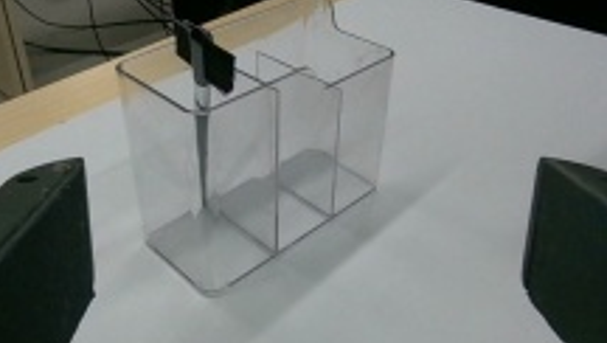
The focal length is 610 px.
- is the camera less than 800mm away from the spot at pixel (113, 170)
True or false?
- true
- The spot at pixel (139, 167) and the spot at pixel (510, 248): distance (mm)?
- ~192mm
- Does the spot at pixel (510, 248) or the spot at pixel (139, 167) sit farther from the camera?
- the spot at pixel (510, 248)
- The spot at pixel (493, 262) is how far from the camera (mm)?
- ~314mm
- Say how far the spot at pixel (318, 296) is from the spot at pixel (307, 178). Answer in mm.
- ~56mm
- How far off is the spot at pixel (307, 178) from whoever took this picture (mm)?
- ~299mm
- Where along the depth axis is the spot at pixel (265, 299), counting from the camera (mm)?
- ~287mm
